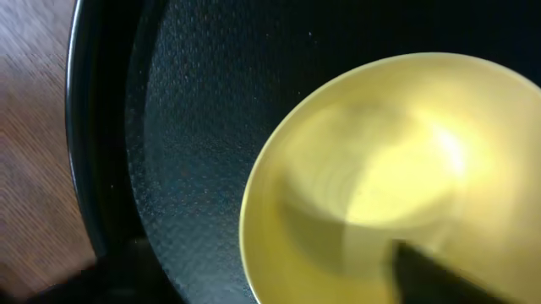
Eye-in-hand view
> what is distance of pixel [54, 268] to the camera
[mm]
~156 mm
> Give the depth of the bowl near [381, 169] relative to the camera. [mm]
~132 mm
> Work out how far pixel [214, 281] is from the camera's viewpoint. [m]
~0.152 m
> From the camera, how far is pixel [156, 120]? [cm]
~13.6 cm
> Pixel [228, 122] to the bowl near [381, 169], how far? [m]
~0.078 m
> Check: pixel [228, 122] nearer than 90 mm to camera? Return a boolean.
false
